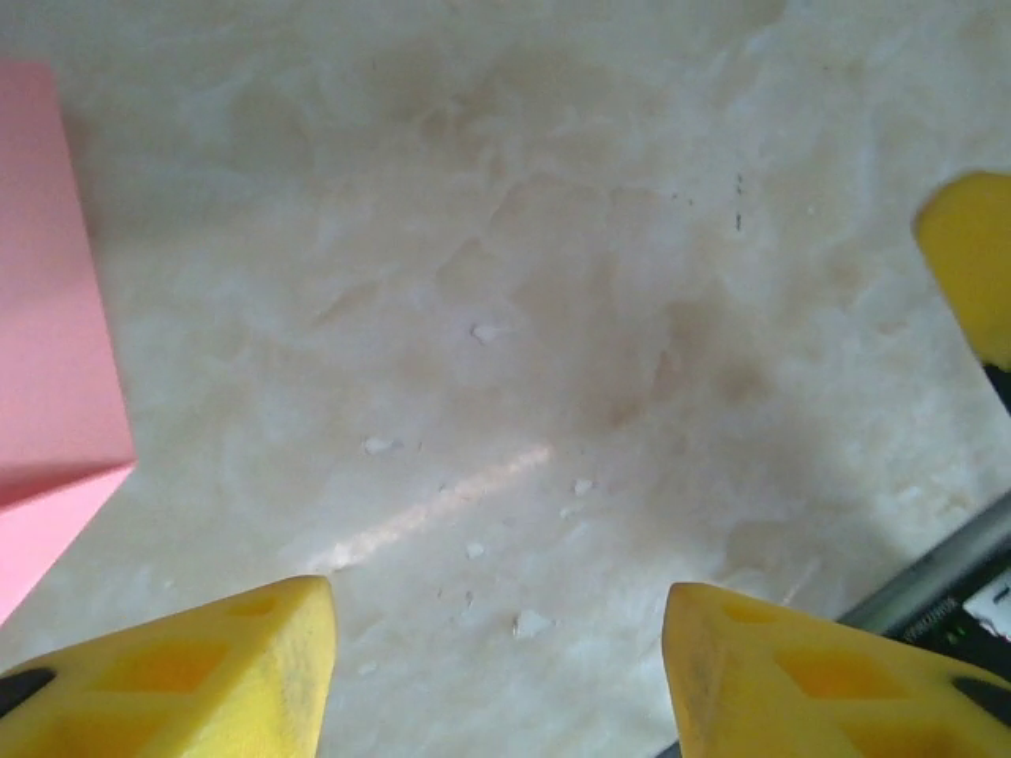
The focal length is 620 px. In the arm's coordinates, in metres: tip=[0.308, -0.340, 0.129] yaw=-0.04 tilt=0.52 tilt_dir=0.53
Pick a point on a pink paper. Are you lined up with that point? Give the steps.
Pink paper: pixel (65, 427)
Spot straight below the gripper: (340, 433)
Offset right in the image ≈ -0.073 m
Offset up in the image ≈ 0.009 m
Image right, in the arm's axes = (cos(yaw), sin(yaw)) = (cos(-0.04), sin(-0.04)) = (0.999, -0.040)
Image up, in the arm's axes = (-sin(yaw), cos(yaw)) = (0.040, 0.999)
Move = offset right × image right + offset up × image up = -0.073 × (0.999, -0.040) + 0.009 × (0.040, 0.999) = (-0.073, 0.012) m
New position = tip + move = (0.308, -0.340) + (-0.073, 0.012) = (0.235, -0.328) m
Distance to move = √((-0.073)² + 0.012²) = 0.074 m
Lined up (within 0.02 m)? 0.074 ≥ 0.02, so no
